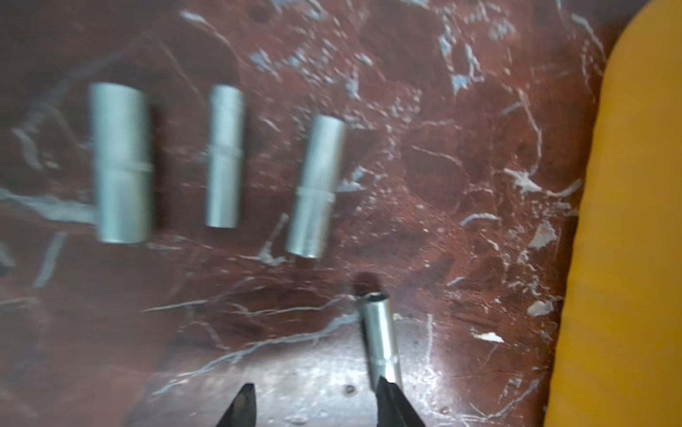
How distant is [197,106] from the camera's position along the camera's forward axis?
0.109 metres

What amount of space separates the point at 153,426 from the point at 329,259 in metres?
0.096

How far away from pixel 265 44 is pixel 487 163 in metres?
0.103

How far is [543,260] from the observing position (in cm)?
14.3

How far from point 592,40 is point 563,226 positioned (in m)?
0.077

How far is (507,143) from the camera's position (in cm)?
13.6

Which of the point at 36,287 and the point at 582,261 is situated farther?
the point at 582,261

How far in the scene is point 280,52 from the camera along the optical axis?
11.5 cm

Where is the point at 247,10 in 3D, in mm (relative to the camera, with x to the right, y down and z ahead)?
(-35, -71, 111)

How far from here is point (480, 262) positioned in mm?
136

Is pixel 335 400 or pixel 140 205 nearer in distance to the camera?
pixel 140 205

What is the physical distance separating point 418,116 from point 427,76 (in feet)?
0.052

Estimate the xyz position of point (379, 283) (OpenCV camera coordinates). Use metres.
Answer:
(0.016, 0.029, 0.127)

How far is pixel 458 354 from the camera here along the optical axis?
136 mm

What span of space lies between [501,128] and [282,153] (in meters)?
0.095

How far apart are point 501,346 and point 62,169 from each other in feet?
0.641

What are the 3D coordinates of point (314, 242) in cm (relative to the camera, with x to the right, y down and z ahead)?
(-1.0, 1.0, 10.7)

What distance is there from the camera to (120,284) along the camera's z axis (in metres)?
0.106

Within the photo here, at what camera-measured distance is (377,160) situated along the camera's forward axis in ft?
0.408

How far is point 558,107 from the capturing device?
13.9 cm

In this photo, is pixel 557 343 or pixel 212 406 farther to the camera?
pixel 557 343
